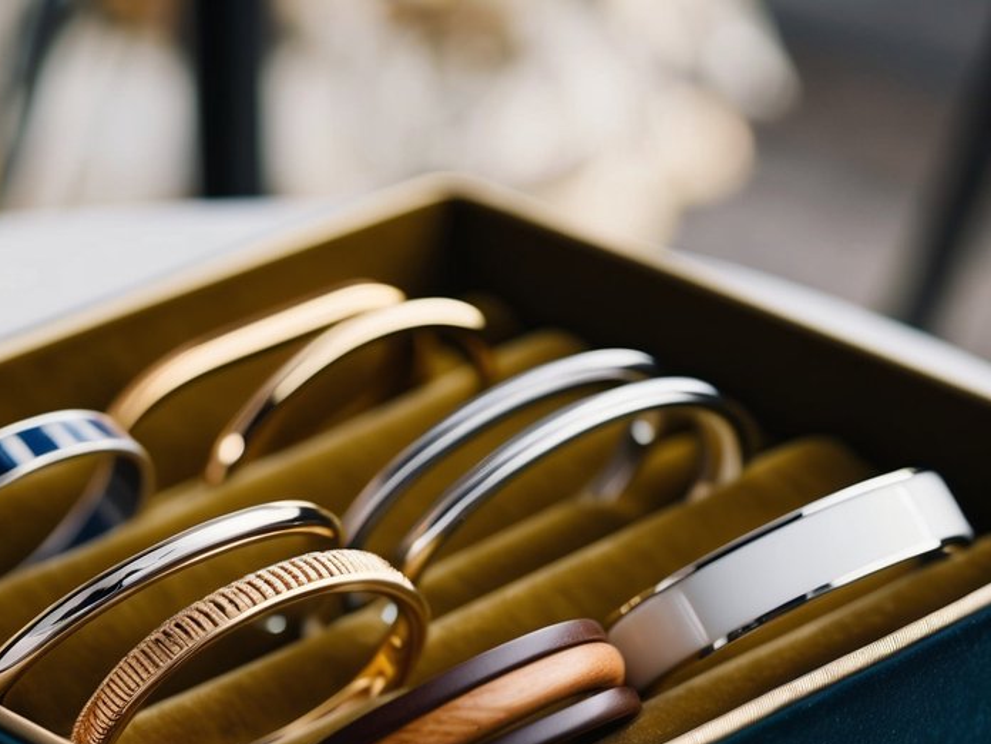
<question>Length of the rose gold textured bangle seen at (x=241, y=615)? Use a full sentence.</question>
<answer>Measured along its longest side, the rose gold textured bangle seen at (x=241, y=615) is about 6 cm.</answer>
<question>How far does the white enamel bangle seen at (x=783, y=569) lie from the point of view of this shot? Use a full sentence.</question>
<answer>From the viewpoint of this photo, the white enamel bangle seen at (x=783, y=569) is 59 cm away.</answer>
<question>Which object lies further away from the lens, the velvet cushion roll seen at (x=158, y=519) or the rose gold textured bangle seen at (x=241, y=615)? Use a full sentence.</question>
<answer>Comparing the velvet cushion roll seen at (x=158, y=519) with the rose gold textured bangle seen at (x=241, y=615), the object at greater depth is the velvet cushion roll.</answer>
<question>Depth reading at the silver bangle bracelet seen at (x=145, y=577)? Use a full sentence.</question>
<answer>The image puts the silver bangle bracelet seen at (x=145, y=577) at a depth of 58 cm.</answer>
